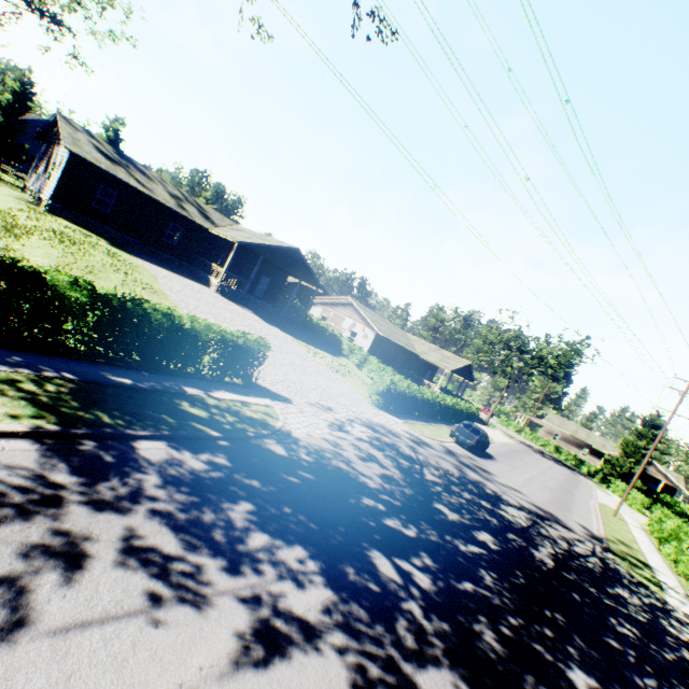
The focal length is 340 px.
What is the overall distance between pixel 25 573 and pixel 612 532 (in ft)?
87.3

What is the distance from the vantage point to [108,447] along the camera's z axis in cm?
620

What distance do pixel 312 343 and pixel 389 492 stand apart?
2232cm

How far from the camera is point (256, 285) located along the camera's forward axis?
35438 millimetres

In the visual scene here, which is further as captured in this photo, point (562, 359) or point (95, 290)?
point (562, 359)

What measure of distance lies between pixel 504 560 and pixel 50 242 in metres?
21.4

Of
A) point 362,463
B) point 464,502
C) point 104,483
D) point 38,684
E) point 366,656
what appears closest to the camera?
point 38,684

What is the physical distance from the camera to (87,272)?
49.2 feet

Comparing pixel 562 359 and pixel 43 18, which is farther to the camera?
pixel 562 359

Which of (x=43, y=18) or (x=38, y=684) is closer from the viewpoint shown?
(x=38, y=684)

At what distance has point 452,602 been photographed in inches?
265

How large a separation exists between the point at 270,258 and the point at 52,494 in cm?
2653

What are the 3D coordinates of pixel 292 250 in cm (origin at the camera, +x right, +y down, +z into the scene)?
(-465, -838, 3066)

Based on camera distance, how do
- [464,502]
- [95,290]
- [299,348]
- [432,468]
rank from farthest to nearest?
1. [299,348]
2. [432,468]
3. [464,502]
4. [95,290]

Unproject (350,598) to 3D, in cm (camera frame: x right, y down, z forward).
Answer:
(10, 409, 556)

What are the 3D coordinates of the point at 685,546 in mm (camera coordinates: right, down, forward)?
(19225, 11389, 19438)

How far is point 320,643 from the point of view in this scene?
455cm

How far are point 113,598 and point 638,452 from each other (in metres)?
59.0

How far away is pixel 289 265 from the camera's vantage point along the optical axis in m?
31.1

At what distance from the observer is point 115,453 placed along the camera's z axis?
6.12 metres

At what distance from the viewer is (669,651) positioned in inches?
358

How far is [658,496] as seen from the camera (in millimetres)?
45438

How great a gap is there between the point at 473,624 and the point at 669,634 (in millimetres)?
8807
